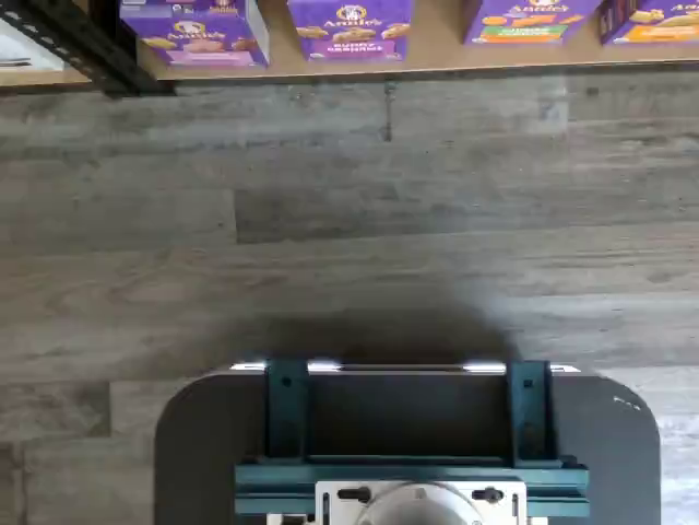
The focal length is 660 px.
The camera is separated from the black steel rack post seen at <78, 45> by 78 centimeters.
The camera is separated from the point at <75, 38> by 77 centimeters.
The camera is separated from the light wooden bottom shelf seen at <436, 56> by 92 centimeters.
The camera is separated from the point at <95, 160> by 100 centimeters.
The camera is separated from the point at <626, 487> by 66 centimeters.
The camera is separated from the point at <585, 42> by 92 centimeters.
